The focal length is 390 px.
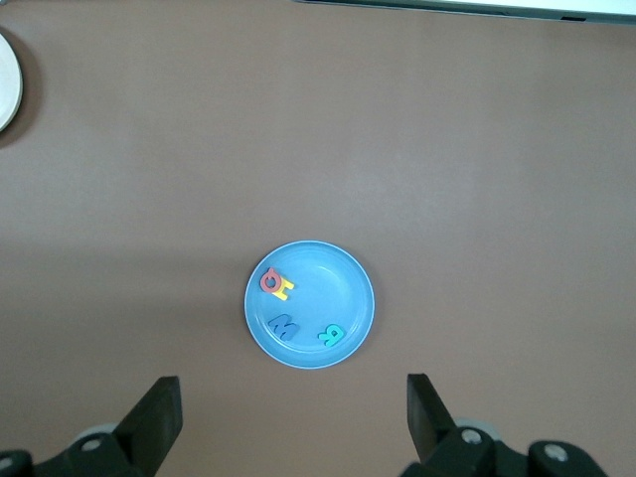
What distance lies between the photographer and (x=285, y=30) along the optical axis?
59.2 cm

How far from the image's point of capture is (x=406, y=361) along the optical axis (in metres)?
0.611

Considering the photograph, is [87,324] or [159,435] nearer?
[159,435]

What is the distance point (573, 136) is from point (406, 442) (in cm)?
55.2

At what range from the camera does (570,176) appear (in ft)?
1.957

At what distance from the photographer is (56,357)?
616 mm

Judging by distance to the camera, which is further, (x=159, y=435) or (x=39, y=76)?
(x=39, y=76)

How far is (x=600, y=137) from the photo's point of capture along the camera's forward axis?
0.594 meters

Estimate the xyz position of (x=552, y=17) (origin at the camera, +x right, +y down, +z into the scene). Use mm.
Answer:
(359, -345, 590)

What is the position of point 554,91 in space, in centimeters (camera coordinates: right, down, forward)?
(36.4, -23.1, 59.3)

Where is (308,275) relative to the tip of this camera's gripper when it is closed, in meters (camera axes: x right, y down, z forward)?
(-0.008, -0.004, 0.439)

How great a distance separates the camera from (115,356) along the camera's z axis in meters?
0.615

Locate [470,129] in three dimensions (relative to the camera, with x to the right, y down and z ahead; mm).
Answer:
(234, -172, 596)

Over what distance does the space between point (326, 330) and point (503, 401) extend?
0.308 meters

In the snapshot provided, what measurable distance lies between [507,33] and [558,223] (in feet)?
1.006

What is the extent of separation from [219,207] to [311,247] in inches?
6.26

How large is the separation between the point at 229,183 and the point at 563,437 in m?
0.673

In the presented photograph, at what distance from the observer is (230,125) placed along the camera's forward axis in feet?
1.962

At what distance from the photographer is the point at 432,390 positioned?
0.433 feet

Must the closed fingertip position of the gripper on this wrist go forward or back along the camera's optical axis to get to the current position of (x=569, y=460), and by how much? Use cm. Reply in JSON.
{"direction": "back", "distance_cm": 7.2}

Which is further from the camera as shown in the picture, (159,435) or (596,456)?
(596,456)

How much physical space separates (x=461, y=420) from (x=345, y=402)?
187 millimetres

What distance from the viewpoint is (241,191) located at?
1.975 feet

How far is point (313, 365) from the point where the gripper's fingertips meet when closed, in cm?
44.8

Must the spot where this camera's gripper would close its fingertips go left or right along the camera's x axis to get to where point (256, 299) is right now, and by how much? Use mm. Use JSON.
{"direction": "left", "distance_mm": 88}
